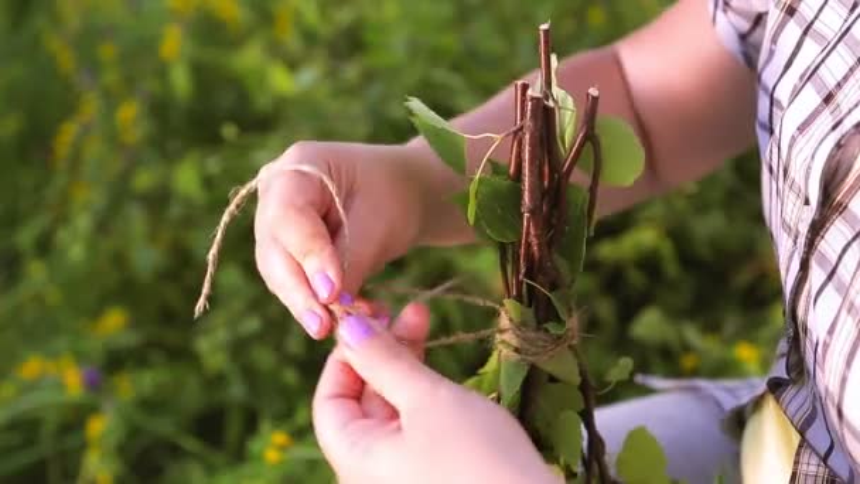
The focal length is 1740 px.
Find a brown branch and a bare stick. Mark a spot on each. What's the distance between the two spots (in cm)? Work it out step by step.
Brown branch: pixel (514, 174), depth ≈ 87.0 cm
Bare stick: pixel (531, 181), depth ≈ 85.0 cm
Gap in the image plane ≈ 0.8 cm
Depth gap = 87.0 - 85.0 = 2.0 cm
Distance = √(gap in the image plane² + depth gap²) = √(0.8² + 2.0²) = 2.2 cm
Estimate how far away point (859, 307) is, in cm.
83.8
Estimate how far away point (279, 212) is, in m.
0.922
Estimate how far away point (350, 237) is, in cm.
94.4
